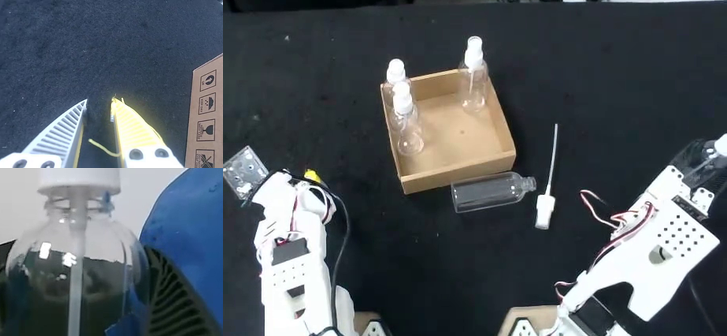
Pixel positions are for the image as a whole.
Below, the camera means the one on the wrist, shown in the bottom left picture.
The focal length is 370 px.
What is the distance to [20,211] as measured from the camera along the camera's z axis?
1.781 ft

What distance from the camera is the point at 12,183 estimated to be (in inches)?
21.44

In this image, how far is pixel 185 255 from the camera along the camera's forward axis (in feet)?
0.630

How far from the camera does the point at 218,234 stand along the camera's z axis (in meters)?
0.187

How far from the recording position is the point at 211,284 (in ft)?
0.605

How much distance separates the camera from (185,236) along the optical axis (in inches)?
7.61

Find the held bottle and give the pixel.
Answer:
(41, 289)
